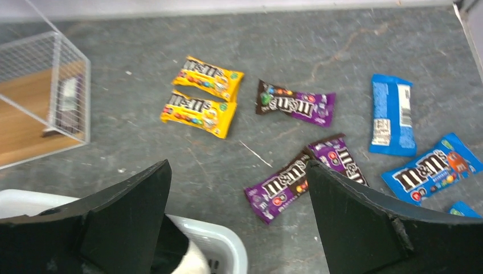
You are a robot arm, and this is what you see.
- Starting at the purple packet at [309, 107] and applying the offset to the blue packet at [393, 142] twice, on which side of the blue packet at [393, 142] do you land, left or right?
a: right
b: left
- a
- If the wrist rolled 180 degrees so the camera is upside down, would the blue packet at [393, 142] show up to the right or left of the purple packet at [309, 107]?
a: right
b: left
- b
